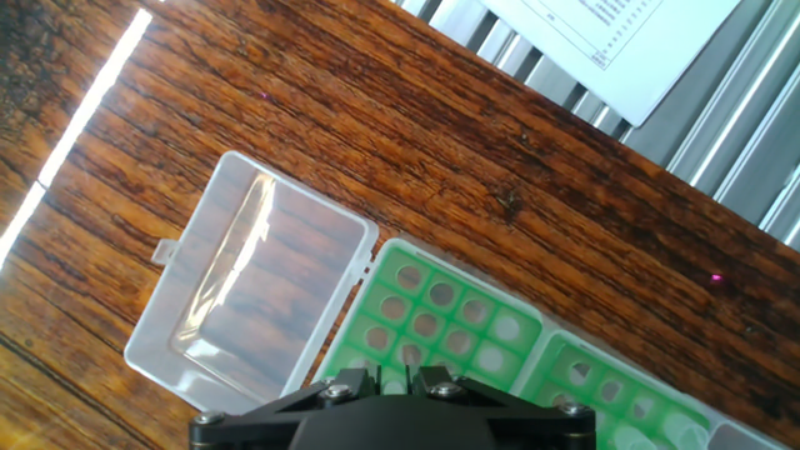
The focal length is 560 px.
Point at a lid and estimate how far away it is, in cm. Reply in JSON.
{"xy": [270, 256], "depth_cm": 40.1}
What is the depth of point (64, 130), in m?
0.403
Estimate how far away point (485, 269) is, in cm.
40.4
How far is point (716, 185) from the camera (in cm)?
40.1
